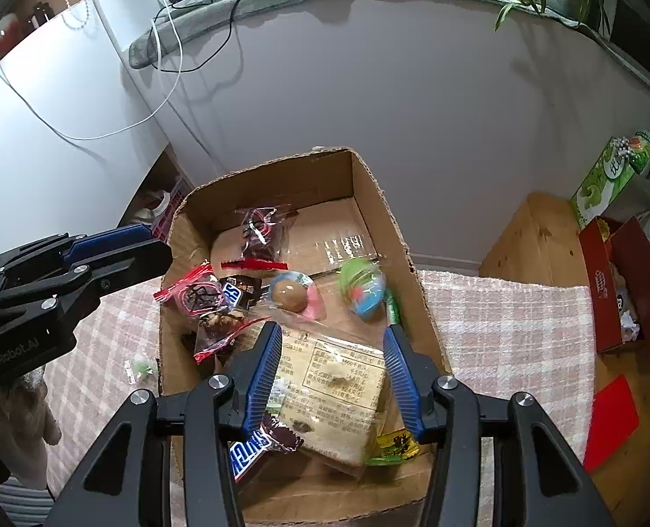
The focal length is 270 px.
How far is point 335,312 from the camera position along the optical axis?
8.41 inches

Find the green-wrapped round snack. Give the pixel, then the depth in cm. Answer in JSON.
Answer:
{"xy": [364, 287], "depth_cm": 19.9}

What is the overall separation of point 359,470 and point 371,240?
18.2 centimetres

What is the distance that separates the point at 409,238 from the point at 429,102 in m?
0.468

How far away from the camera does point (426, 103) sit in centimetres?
41.7

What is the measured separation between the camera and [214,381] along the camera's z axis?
3.00 inches

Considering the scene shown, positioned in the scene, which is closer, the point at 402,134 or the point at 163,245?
the point at 163,245

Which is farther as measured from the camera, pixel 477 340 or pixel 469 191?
pixel 469 191

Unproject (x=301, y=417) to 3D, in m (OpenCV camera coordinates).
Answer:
(-0.015, 0.095, 0.148)

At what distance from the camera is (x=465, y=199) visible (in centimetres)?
61.5

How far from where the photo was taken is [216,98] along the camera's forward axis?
48.6cm

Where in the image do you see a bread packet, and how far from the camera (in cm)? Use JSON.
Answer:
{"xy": [333, 388], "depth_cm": 15.5}

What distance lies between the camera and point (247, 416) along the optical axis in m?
0.068

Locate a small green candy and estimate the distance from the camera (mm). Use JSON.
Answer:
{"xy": [140, 369], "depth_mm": 208}

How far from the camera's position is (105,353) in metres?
0.227

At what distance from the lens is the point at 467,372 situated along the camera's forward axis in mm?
178

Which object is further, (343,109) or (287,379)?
(343,109)

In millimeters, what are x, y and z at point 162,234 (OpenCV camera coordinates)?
(-477, -83, 698)

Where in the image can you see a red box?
(625,291)

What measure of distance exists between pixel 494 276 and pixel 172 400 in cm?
86.6

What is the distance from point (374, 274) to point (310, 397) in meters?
0.102
